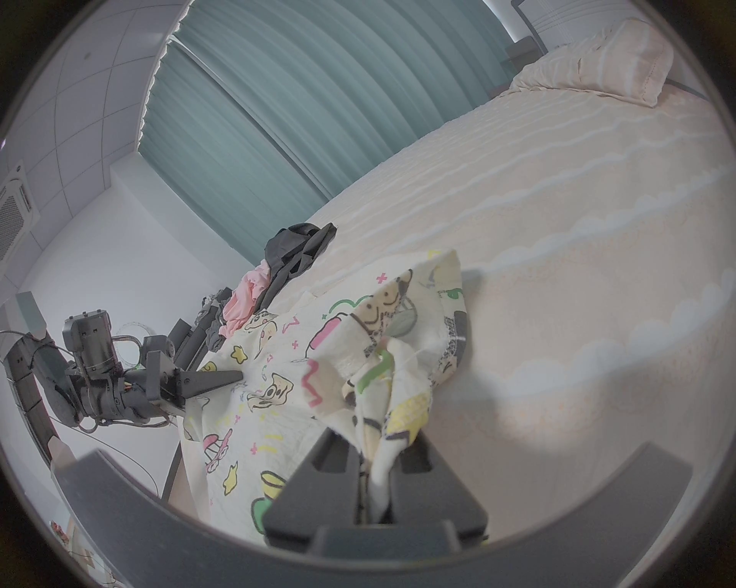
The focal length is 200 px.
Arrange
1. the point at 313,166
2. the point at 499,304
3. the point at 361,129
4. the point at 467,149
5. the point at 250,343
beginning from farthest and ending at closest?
the point at 313,166 > the point at 361,129 > the point at 467,149 > the point at 250,343 > the point at 499,304

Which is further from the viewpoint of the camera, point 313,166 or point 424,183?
point 313,166

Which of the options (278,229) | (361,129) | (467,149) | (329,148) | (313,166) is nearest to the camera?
(467,149)

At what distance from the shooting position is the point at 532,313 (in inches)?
3.24

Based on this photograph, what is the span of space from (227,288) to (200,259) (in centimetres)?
48.1

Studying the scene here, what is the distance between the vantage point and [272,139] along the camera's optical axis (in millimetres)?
1232

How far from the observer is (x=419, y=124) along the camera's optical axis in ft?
3.33

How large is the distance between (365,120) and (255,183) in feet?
3.81

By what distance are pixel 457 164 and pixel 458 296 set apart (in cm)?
29.7

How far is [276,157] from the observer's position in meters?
1.35

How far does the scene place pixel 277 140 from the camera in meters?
1.22

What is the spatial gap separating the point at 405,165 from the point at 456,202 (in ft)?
1.46

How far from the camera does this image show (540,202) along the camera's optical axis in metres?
0.12

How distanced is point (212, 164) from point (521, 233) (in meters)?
2.45

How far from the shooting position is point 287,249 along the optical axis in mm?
496

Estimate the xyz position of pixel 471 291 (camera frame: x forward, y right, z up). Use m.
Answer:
(0.117, 0.066, 0.002)

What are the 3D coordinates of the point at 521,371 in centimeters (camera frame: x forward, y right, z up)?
(7.1, 6.8, -3.4)

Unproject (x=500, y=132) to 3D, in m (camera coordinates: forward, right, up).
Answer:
(0.258, 0.247, 0.301)

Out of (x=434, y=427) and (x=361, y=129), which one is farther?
(x=361, y=129)

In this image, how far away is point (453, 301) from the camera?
0.308 ft

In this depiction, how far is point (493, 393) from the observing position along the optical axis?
0.241ft

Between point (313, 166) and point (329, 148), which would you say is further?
point (313, 166)

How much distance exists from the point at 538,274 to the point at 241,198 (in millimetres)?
2346
